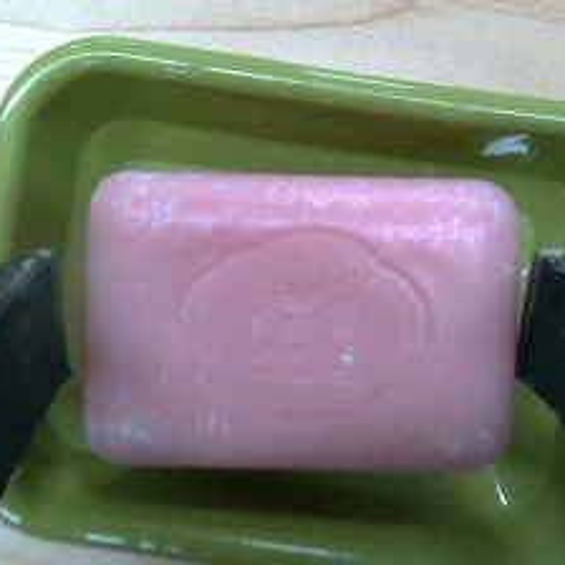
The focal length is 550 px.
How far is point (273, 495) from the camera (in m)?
0.11
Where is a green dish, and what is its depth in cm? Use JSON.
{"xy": [119, 104], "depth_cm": 10.4}
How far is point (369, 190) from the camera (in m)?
0.08
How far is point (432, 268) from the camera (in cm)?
7.5
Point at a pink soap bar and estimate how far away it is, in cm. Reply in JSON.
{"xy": [301, 298], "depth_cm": 7.5}
